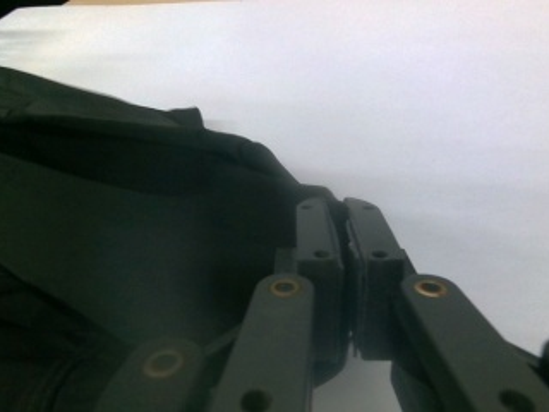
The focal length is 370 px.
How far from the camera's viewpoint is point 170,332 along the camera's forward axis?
5.31 inches

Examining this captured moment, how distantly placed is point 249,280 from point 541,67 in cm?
19.6

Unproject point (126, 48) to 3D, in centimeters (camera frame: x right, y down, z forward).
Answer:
(-13.8, -14.7, 35.7)

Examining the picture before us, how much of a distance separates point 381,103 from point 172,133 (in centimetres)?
11.6

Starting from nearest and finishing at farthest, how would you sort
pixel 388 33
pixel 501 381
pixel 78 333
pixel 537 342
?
pixel 501 381
pixel 537 342
pixel 78 333
pixel 388 33

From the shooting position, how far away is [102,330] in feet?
0.47

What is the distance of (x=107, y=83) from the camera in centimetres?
31.9

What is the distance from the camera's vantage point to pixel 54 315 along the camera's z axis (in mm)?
155

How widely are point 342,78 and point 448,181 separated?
109 mm

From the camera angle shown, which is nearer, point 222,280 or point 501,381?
point 501,381

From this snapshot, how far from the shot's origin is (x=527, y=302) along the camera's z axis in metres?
0.12

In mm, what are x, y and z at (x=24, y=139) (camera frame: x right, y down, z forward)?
(-128, -34, 200)

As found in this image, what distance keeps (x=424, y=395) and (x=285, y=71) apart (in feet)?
0.78

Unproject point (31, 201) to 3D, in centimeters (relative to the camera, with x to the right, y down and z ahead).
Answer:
(-11.8, -0.2, 19.0)

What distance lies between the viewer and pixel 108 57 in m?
0.35

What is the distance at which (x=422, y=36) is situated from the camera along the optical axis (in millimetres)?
246

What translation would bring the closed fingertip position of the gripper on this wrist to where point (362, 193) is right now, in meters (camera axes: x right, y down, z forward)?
(0.024, -0.012, 0.060)

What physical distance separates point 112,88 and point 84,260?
0.626 ft

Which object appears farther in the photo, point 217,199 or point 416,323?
point 217,199

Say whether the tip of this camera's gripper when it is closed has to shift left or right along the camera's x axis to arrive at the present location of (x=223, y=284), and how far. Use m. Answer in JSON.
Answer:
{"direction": "left", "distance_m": 0.037}

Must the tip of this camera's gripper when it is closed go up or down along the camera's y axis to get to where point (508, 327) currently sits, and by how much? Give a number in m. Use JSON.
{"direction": "down", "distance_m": 0.034}

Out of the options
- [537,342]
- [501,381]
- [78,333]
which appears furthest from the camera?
[78,333]

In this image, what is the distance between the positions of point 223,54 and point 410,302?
28.2 cm

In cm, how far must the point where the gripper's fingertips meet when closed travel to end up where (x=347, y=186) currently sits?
7.0

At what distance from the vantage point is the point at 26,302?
0.525 feet

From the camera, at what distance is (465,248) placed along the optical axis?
140mm
